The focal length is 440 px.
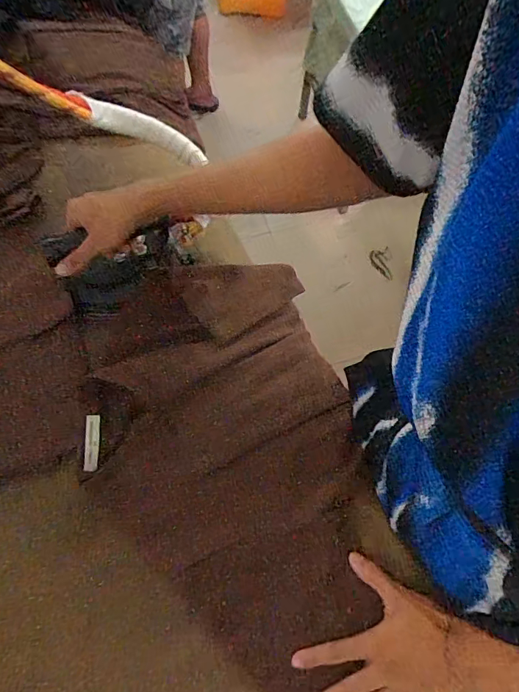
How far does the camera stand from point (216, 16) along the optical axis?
1766 millimetres

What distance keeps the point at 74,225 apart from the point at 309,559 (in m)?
0.47

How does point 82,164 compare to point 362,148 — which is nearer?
point 362,148

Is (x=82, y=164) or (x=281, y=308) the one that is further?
(x=82, y=164)

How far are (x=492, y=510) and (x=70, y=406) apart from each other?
1.455 feet

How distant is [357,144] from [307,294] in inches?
48.91

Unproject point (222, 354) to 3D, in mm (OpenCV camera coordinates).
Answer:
(-48, 11, 565)

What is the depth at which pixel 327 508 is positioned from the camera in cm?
50.7

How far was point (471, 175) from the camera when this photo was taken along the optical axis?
26.1 cm

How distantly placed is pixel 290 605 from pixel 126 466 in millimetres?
238

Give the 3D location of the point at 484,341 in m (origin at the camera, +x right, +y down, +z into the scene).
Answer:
(0.140, -0.003, 0.272)

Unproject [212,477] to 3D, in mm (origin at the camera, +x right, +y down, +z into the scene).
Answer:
(-57, 158, 522)

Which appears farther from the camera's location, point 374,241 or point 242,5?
point 242,5

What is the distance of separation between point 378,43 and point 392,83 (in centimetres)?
2.7

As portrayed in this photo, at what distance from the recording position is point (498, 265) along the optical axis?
25.8cm

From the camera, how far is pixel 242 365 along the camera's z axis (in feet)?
1.86

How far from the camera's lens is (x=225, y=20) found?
180.2 cm

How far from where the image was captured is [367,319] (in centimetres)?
166.3

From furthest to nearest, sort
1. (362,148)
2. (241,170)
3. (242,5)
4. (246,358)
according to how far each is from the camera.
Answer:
(242,5) > (246,358) > (241,170) > (362,148)

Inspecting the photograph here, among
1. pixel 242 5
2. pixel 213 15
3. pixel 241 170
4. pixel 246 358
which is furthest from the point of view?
pixel 242 5

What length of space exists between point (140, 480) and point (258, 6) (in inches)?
92.29

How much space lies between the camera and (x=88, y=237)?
0.51 meters

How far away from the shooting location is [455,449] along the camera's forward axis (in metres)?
0.30
